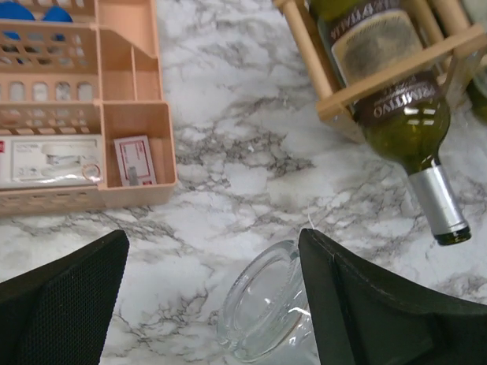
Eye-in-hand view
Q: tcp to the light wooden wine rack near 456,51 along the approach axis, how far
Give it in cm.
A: 15.1 cm
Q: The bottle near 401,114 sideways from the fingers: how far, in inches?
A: 6.0 in to the right
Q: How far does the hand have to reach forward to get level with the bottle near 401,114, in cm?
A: 15.2 cm
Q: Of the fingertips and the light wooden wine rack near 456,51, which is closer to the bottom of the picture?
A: the fingertips
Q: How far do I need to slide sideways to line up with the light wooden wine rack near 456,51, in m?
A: 0.172 m to the right
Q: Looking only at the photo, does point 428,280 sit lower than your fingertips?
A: yes
